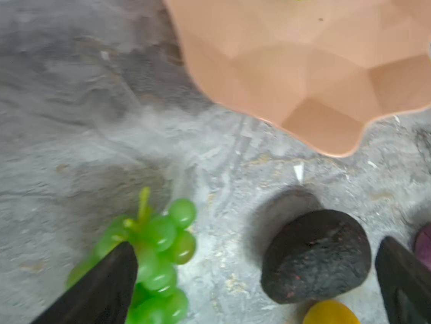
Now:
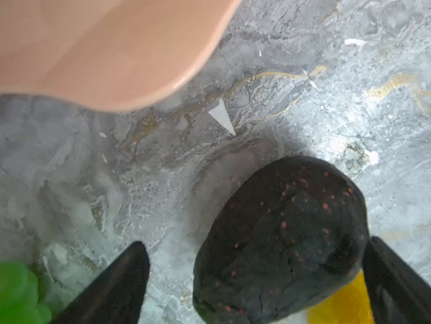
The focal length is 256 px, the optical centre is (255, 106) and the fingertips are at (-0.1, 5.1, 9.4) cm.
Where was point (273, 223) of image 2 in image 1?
[334, 236]
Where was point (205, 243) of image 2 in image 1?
[275, 242]
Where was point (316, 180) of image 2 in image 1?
[355, 224]
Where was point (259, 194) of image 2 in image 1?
[324, 221]
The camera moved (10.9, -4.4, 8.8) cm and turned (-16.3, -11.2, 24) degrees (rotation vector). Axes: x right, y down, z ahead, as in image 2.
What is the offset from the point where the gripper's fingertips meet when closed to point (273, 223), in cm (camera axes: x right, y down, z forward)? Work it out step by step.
Same point in image 1: (334, 236)
Lens distortion: small
Corrected for the turn = (334, 236) rotated by (16.3, 11.2, -24) degrees = (416, 111)
Disparity in x = 416 − 273 = 143 px
Pixels from centre = 416 − 255 = 161 px
Depth = (focal length × move right − pixels from centre × move ahead) / disparity = (256 × 10.9 − 161 × 8.8) / 143 = (2790.4 − 1416.8) / 143 = 1373.6 / 143 = 9.6 cm
Right of the camera ≈ 0.7 cm
Down from the camera ≈ 4.1 cm
From the fingertips = (right, down, depth) − fingertips = (0.7, 4.1, 9.6) − (-0.1, 5.1, 9.4) = (0.8, -1.0, 0.2) cm
Would the fingertips close on that exact spot? maybe
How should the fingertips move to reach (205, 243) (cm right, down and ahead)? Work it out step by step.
Same point in image 1: (275, 242)
Lens distortion: small
Corrected for the turn = (275, 242) rotated by (16.3, 11.2, -24) degrees = (359, 137)
Disparity in x = 359 − 205 = 154 px
Pixels from centre = 359 − 255 = 104 px
Depth = (focal length × move right − pixels from centre × move ahead) / disparity = (256 × 10.9 − 104 × 8.8) / 154 = (2790.4 − 915.2) / 154 = 1875.2 / 154 = 12.2 cm
Right of the camera ≈ -2.4 cm
Down from the camera ≈ 6.1 cm
From the fingertips = (right, down, depth) − fingertips = (-2.4, 6.1, 12.2) − (-0.1, 5.1, 9.4) = (-2.3, 1.0, 2.8) cm
Would the fingertips close on that exact spot? no
